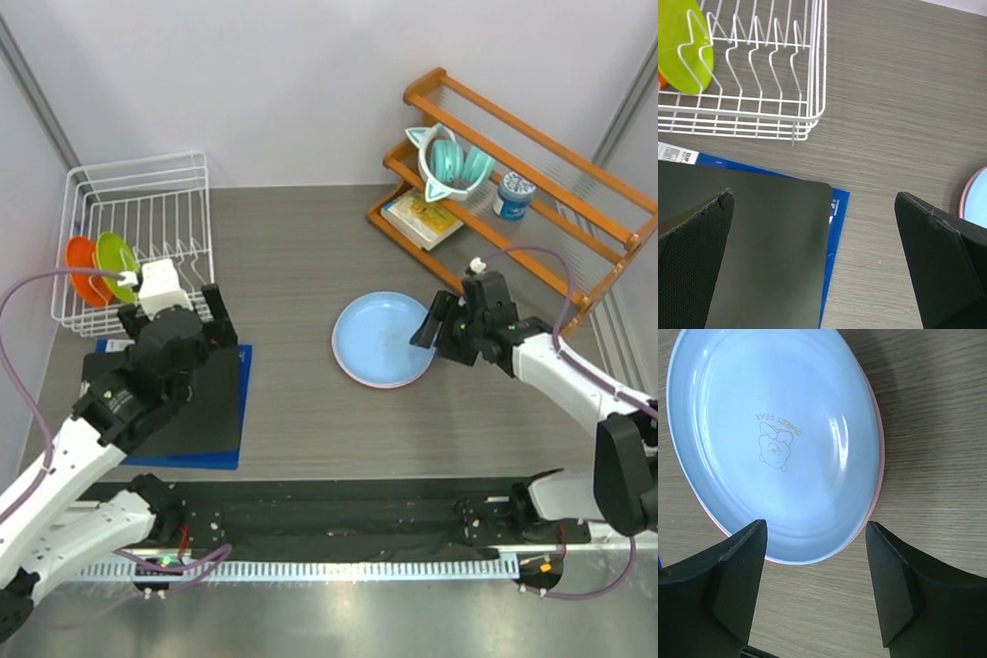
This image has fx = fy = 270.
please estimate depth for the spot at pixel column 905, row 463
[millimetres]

187 mm

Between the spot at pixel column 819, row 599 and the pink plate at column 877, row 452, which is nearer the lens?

The pink plate at column 877, row 452

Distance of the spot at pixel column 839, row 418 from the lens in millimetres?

179 mm

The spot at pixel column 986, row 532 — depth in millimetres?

176 mm

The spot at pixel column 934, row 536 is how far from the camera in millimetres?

192 mm

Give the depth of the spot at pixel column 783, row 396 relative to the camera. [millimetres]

196 mm

